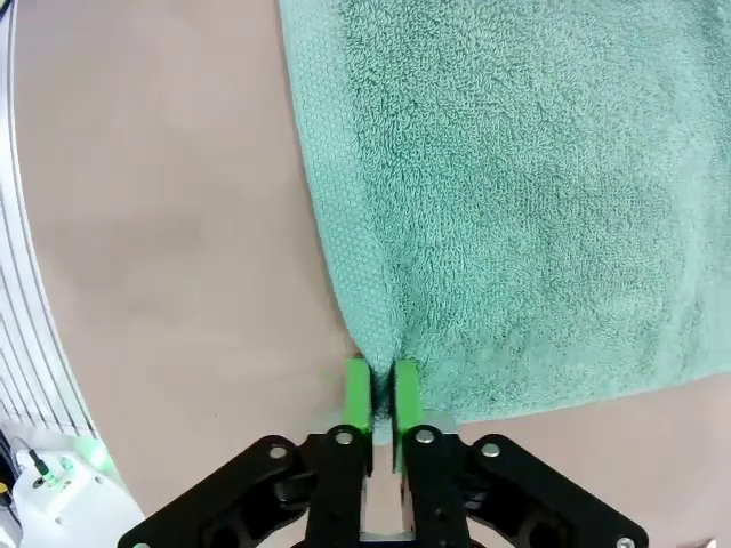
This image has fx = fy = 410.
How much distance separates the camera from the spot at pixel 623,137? Depth: 0.124 m.
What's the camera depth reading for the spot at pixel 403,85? The camera is 0.126 m from the spot at pixel 403,85.
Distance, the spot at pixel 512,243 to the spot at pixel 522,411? About 0.073 m apart.
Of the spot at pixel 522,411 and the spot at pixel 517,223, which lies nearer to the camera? The spot at pixel 517,223, it seems.
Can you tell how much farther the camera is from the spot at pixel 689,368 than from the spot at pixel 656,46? Approximately 0.041 m.
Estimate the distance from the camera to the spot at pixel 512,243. Roughly 0.139 m.
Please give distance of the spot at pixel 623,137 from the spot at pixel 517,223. Somewhere around 0.052 m.
